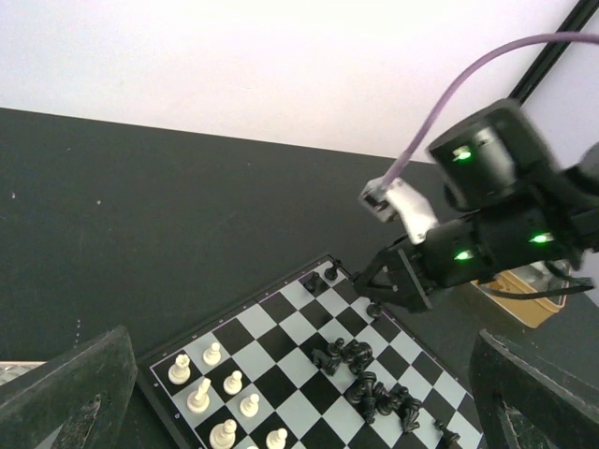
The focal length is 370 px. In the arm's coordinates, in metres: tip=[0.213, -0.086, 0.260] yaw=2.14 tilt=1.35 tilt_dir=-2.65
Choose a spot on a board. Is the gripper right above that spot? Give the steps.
Board: pixel (267, 337)
Where the gripper would land: below the image
Error right in the image ≈ 0.045 m
Error up in the image ≈ 0.166 m
Image right, in the arm's axes = (cos(yaw), sin(yaw)) = (cos(2.14), sin(2.14)) = (-0.539, 0.842)
Image up, in the arm's axes = (-sin(yaw), cos(yaw)) = (-0.842, -0.539)
Move = error right * image right + error up * image up = 0.045 * (-0.539, 0.842) + 0.166 * (-0.842, -0.539) = (-0.164, -0.052) m
Target = tip + move = (0.213, -0.086) + (-0.164, -0.052) = (0.049, -0.138) m
Length of the move = sqrt((-0.164)^2 + (-0.052)^2) = 0.172 m
Lined up (within 0.02 m)? 0.172 >= 0.02, so no
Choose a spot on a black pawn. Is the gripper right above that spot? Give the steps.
Black pawn: pixel (331, 273)
Where the gripper would land: below the image
Error right in the image ≈ 0.117 m
Error up in the image ≈ 0.270 m
Image right, in the arm's axes = (cos(yaw), sin(yaw)) = (cos(2.14), sin(2.14)) = (-0.539, 0.842)
Image up, in the arm's axes = (-sin(yaw), cos(yaw)) = (-0.842, -0.539)
Move = error right * image right + error up * image up = 0.117 * (-0.539, 0.842) + 0.270 * (-0.842, -0.539) = (-0.290, -0.047) m
Target = tip + move = (0.213, -0.086) + (-0.290, -0.047) = (-0.077, -0.133) m
Length of the move = sqrt((-0.290)^2 + (-0.047)^2) = 0.294 m
Lined up (within 0.02 m)? 0.294 >= 0.02, so no
